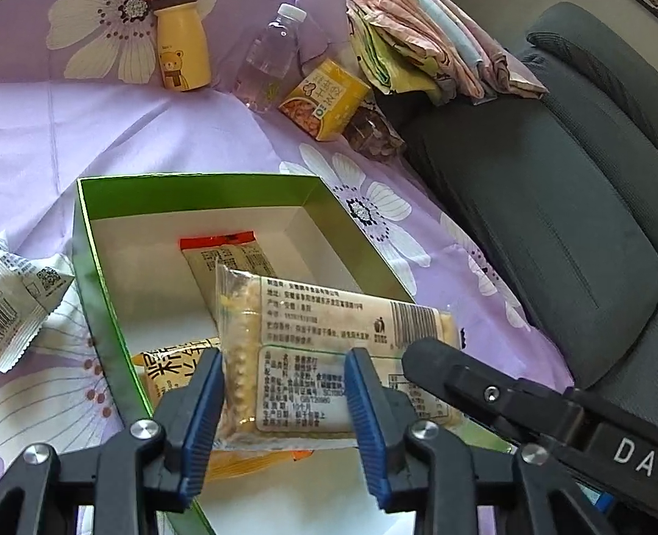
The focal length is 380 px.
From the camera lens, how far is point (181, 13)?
1.201ft

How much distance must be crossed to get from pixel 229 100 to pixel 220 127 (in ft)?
0.24

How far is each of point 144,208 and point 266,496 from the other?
0.20m

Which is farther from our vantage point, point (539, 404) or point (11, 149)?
point (11, 149)

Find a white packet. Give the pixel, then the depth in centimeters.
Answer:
(8, 293), 14.0 centimeters

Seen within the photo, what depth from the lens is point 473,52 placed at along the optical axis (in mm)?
582

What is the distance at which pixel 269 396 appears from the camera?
4.37 inches

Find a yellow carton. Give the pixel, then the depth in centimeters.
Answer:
(325, 100), 51.9 centimeters

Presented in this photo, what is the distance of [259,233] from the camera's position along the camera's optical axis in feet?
1.08

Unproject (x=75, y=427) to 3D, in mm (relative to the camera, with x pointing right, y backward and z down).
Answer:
(-135, -155, 88)

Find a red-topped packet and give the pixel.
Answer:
[227,256]

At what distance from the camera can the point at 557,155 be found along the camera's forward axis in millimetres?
659

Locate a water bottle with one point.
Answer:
(271, 57)

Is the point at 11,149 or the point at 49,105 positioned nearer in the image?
the point at 11,149

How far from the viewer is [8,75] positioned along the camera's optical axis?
0.883ft

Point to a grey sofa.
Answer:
(562, 207)

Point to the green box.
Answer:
(193, 185)

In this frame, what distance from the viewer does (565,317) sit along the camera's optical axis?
594 millimetres

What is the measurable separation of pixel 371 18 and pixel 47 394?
0.70 m

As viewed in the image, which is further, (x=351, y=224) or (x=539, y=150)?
(x=539, y=150)

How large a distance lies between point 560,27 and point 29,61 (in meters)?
1.13

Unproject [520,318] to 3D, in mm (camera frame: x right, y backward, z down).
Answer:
(331, -581, 86)

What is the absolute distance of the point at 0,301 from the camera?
0.443 feet
